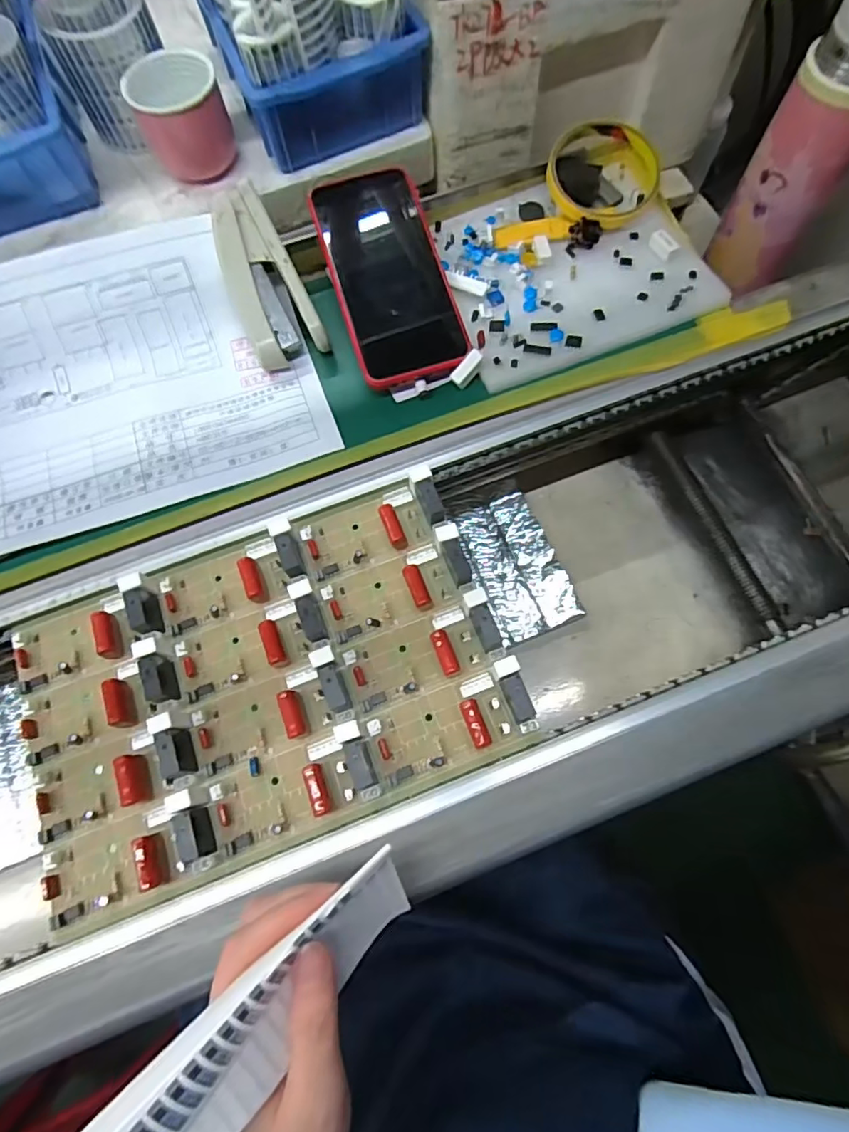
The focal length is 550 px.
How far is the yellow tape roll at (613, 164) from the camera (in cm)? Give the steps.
Endpoints: (545, 176), (660, 176)
True span ≈ 8.6 cm
Span in pixels = 660 - 545 = 115 px
Distance = focal length · true span / span in pixels = 550 · 8.6 / 115 = 41.1 cm
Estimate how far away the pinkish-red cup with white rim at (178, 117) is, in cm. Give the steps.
Endpoints: (157, 50), (201, 184)
True span ≈ 10.0 cm
Span in pixels = √((201 - 157)² + (184 - 50)²) = 141 px
Distance = focal length · true span / span in pixels = 550 · 10.0 / 141 = 39.0 cm
